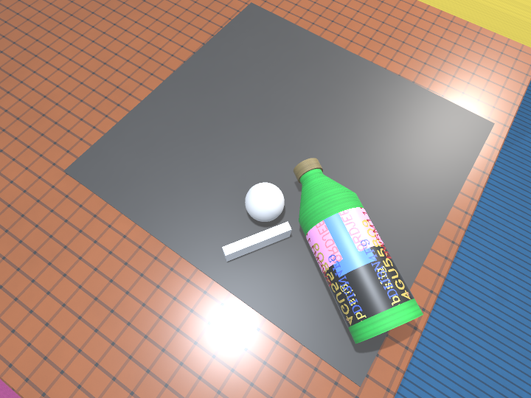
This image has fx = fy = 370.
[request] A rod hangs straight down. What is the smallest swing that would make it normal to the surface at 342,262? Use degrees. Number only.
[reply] 38
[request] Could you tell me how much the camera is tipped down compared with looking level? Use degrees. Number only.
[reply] 64
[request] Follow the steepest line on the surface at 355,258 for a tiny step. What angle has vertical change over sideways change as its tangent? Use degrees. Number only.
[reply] 16
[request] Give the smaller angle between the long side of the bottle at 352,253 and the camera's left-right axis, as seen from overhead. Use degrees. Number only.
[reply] 68
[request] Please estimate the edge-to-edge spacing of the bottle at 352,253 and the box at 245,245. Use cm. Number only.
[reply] 1
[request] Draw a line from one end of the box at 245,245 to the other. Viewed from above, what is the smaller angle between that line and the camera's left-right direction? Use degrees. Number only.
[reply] 23
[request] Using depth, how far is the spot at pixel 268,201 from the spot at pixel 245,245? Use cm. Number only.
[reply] 5
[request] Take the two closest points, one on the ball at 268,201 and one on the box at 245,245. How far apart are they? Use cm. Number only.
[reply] 1
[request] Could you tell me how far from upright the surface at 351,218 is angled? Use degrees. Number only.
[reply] 82
